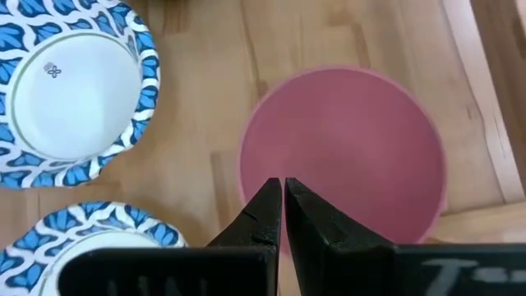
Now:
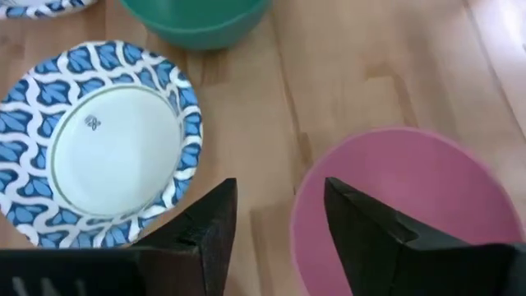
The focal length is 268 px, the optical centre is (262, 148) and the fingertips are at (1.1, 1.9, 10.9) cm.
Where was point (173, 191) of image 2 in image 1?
[131, 131]
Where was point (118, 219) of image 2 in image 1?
[80, 161]
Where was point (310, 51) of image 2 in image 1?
out of view
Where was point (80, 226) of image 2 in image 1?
[43, 167]
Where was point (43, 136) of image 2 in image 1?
[1, 82]
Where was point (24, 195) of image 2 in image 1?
out of view
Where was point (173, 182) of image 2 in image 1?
[131, 123]
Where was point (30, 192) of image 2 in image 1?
out of view
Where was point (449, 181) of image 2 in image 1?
[389, 121]
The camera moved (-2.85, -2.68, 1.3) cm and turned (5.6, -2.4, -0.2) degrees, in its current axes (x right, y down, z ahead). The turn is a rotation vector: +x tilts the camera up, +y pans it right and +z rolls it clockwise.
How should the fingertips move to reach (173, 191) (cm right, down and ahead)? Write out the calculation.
Match in image 1: (131, 131)
Lens distortion: small
With the camera's turn undone = (131, 131) rotated by (-5.6, 2.4, 0.2) degrees = (145, 157)
Disparity in y = 157 - 191 = -34 px
Pixels from centre = 157 - 148 = 9 px
Depth = (focal length * move down - pixels from centre * move ahead) / disparity = (268 * (-2.68) - 9 * 1.3) / (-34) = (-718.24 - 11.7) / (-34) = -729.94 / (-34) = 21.5 cm
Right of the camera = (x - centre x) * depth / focal length = (173 - 262) * 21.5 / 268 = -7.1 cm
Down from the camera = (y - centre y) * depth / focal length = (191 - 148) * 21.5 / 268 = 3.4 cm
Offset = (right, down, depth) - fingertips = (-7.1, 3.4, 21.5) - (1.1, 1.9, 10.9) = (-8.2, 1.5, 10.6) cm
Would the fingertips close on that exact spot? no
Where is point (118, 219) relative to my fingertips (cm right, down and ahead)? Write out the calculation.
Match in image 1: (80, 161)
Lens distortion: small
With the camera's turn undone = (80, 161) rotated by (-5.6, 2.4, 0.2) degrees = (94, 186)
Disparity in y = 186 - 219 = -33 px
Pixels from centre = 186 - 148 = 38 px
Depth = (focal length * move down - pixels from centre * move ahead) / disparity = (268 * (-2.68) - 38 * 1.3) / (-33) = (-718.24 - 49.4) / (-33) = -767.64 / (-33) = 23.3 cm
Right of the camera = (x - centre x) * depth / focal length = (118 - 262) * 23.3 / 268 = -12.5 cm
Down from the camera = (y - centre y) * depth / focal length = (219 - 148) * 23.3 / 268 = 6.2 cm
Offset = (right, down, depth) - fingertips = (-12.5, 6.2, 23.3) - (1.1, 1.9, 10.9) = (-13.6, 4.3, 12.4) cm
Would the fingertips close on that exact spot? no
